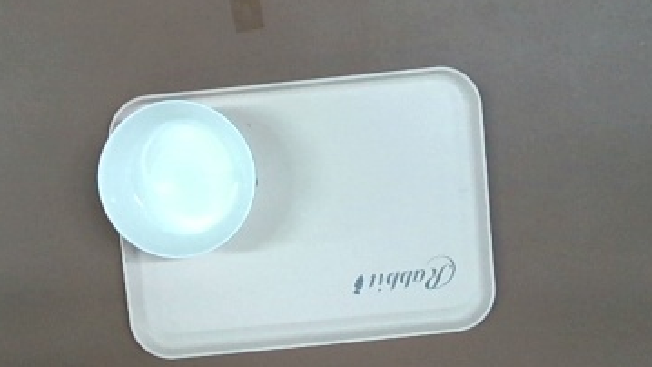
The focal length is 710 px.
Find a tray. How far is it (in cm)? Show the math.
Position in the image: (380, 202)
Endpoints: (292, 83), (317, 343)
Span in the image = √((317 − 292)² + (343 − 83)²) = 261 px
True span ≈ 21.9 cm
Distance from the camera = focal length × true span / span in the image = 710 × 21.9 / 261 = 59.6 cm
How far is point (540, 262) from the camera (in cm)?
59.0
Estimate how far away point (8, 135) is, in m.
0.585
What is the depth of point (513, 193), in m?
0.586
